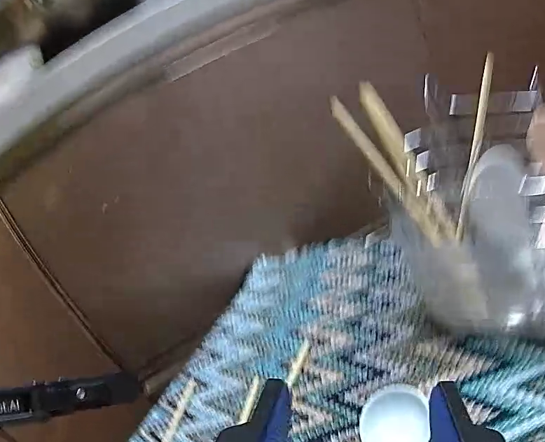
Looking through the camera, the surface at (363, 38) is about 49.0 centimetres away.
Looking through the camera, the surface at (324, 54) is about 48.7 centimetres away.
Looking through the camera, the surface at (470, 287) is about 26.0 centimetres away.
Looking through the camera, the surface at (448, 122) is about 27.9 centimetres away.
Looking through the camera, the surface at (415, 168) is about 28.5 centimetres away.
Looking through the camera, the surface at (208, 277) is about 54.4 centimetres away.
